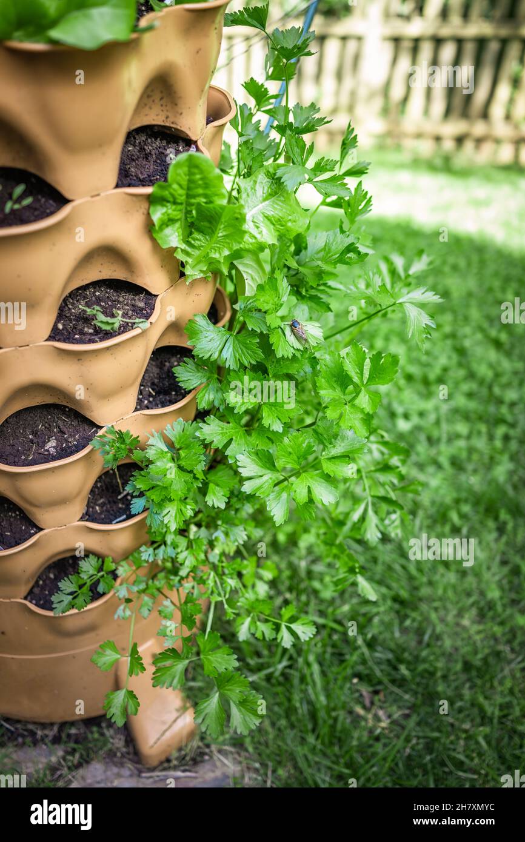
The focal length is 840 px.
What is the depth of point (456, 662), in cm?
124.5
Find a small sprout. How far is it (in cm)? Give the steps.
Location: (113, 319)
Opposite edges: (80, 308), (148, 327)
Apparent span = √((148 − 80)² + (327 − 308)²) = 71 px
Physical span ≈ 7.3 cm
Depth = focal length × physical span / apparent span = 840 × 7.3 / 71 = 86.4 cm
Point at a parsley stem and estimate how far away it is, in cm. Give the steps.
Location: (359, 321)
Opposite edges: (324, 338), (397, 302)
Apparent span = √((397 − 324)² + (338 − 302)²) = 81 px
Physical span ≈ 9.9 cm
Depth = focal length × physical span / apparent span = 840 × 9.9 / 81 = 102.7 cm
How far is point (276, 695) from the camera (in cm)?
117.9
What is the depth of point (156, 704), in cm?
111.8
